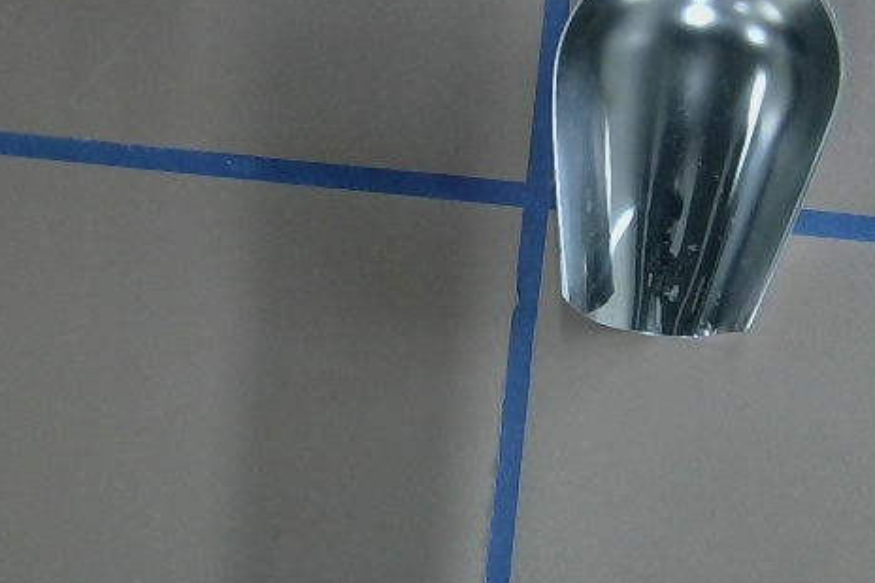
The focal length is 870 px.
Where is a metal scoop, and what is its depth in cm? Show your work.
Pixel: (689, 168)
Opposite edges: (557, 49), (840, 49)
Span in the image = 840 - 557 = 283 px
Actual span ≈ 9.6 cm
Distance = focal length · actual span / span in the image = 870 · 9.6 / 283 = 29.5 cm
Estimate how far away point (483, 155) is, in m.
0.349
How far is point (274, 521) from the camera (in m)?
0.363
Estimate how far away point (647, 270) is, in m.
0.327
